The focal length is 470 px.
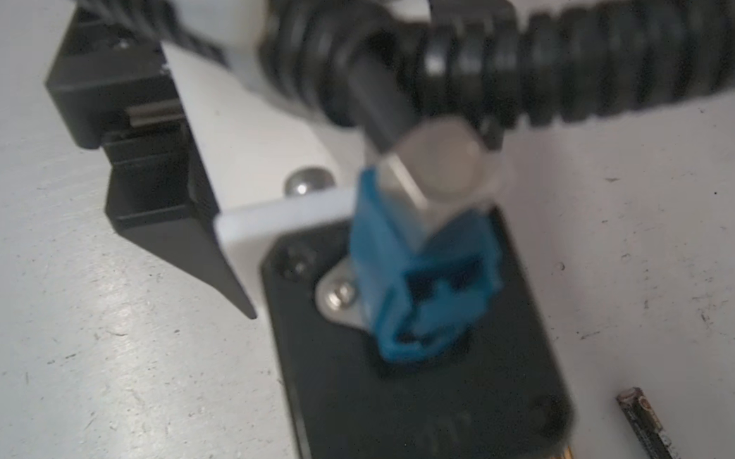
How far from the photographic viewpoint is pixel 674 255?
20.9 cm

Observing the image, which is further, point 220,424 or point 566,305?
point 566,305

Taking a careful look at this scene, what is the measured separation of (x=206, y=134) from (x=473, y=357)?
0.175 feet

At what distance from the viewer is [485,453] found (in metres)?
0.060

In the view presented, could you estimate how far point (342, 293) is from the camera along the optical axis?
67 mm

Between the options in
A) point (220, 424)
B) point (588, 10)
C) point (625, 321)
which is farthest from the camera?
point (625, 321)

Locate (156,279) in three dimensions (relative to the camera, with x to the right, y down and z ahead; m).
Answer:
(-0.086, 0.020, 0.193)

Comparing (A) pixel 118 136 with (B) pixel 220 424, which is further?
(B) pixel 220 424

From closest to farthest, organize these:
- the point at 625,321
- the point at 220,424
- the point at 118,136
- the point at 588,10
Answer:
the point at 588,10, the point at 118,136, the point at 220,424, the point at 625,321

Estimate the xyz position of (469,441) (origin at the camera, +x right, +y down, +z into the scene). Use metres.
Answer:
(0.014, 0.027, 0.061)

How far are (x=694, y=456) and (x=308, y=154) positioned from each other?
20.1 centimetres

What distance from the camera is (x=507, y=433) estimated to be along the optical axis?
2.40 inches

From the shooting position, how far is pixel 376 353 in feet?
0.211

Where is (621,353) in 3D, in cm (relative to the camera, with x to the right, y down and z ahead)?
(10.6, 4.9, 19.4)

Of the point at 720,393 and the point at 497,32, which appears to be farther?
the point at 720,393

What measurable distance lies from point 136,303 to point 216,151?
0.137 metres

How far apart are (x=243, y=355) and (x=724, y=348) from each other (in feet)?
0.661

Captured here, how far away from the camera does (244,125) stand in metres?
0.079

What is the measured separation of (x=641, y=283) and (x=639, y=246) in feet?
0.052

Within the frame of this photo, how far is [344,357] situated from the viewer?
0.210 ft

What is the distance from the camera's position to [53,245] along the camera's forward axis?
7.67 inches

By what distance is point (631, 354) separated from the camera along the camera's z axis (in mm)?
194

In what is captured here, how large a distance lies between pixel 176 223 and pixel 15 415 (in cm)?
13.3
